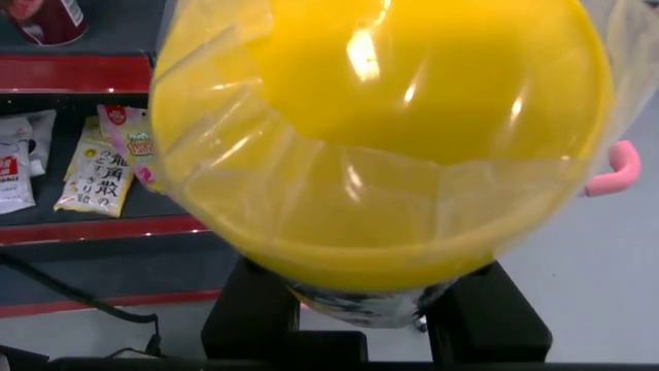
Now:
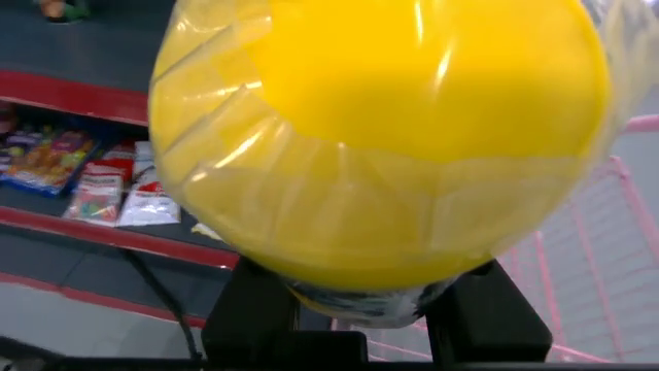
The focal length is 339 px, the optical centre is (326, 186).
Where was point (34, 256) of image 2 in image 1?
out of view
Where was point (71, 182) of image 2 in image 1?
out of view
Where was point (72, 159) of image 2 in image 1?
out of view
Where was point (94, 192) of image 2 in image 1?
out of view
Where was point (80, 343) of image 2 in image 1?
out of view
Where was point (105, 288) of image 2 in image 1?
out of view
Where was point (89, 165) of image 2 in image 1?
out of view
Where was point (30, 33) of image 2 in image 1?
out of view
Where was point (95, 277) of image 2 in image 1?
out of view
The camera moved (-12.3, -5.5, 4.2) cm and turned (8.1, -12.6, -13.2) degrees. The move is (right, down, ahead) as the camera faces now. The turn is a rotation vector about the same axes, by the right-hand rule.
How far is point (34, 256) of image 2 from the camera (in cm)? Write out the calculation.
Match in image 1: out of view, so can't triangulate
Depth ~ 115.3 cm
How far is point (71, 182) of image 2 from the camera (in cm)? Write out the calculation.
Match in image 1: out of view, so can't triangulate
Depth ~ 81.3 cm
